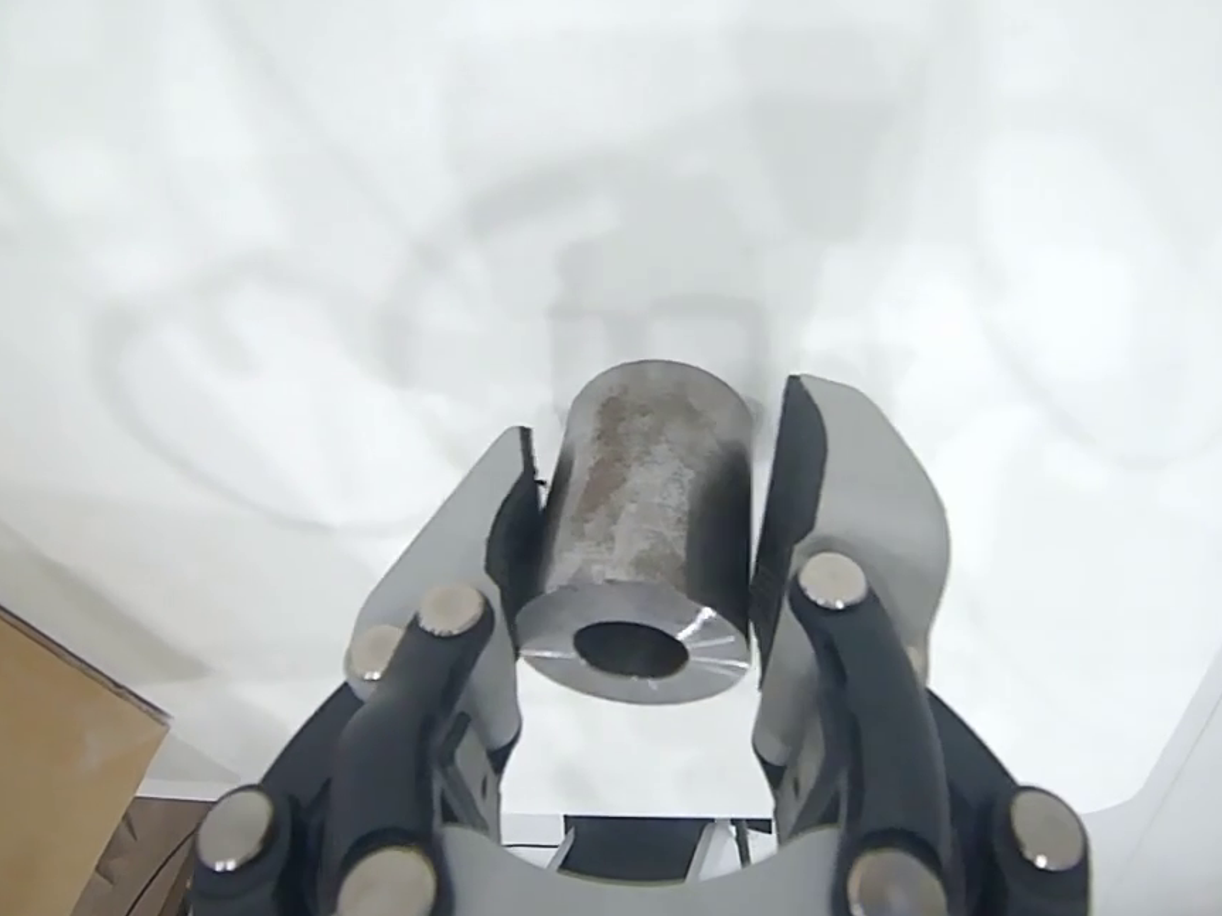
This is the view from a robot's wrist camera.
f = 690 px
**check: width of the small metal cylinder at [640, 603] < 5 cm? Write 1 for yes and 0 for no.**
1

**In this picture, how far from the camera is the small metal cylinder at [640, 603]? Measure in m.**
0.095

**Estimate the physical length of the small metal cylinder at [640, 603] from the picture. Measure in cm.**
5.6

